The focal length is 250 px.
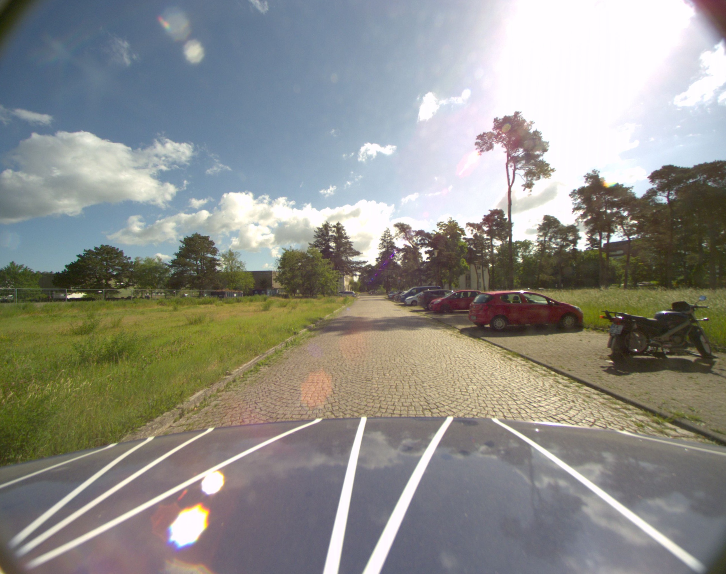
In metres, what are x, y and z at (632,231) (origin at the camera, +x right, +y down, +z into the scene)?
(53.88, -11.81, 51.33)

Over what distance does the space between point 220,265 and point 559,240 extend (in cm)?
9827

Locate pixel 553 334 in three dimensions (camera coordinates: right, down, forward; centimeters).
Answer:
(715, 168, 961)

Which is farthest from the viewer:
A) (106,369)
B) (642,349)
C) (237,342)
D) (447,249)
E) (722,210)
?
(447,249)

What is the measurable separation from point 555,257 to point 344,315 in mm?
76485

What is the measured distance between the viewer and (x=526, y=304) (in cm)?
925

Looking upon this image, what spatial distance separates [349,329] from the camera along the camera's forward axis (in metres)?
10.9

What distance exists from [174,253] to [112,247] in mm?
28557

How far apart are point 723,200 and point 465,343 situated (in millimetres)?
50995

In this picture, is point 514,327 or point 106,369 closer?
point 106,369

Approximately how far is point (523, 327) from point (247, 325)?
1121 cm

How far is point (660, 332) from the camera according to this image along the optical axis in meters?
5.38

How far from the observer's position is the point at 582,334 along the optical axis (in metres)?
9.37

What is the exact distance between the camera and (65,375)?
432 cm

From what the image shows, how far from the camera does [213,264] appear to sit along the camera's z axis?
7472 cm

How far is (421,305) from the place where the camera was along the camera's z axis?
19630 mm

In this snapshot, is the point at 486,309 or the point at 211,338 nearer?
the point at 211,338

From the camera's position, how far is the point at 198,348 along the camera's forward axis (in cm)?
692

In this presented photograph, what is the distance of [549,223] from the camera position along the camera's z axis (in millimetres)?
71147

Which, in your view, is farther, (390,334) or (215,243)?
(215,243)

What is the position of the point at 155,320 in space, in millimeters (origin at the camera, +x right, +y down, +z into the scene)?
(-12133, 1769, 14779)

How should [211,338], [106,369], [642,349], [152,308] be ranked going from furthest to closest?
1. [152,308]
2. [211,338]
3. [642,349]
4. [106,369]

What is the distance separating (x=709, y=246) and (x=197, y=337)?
2409 inches
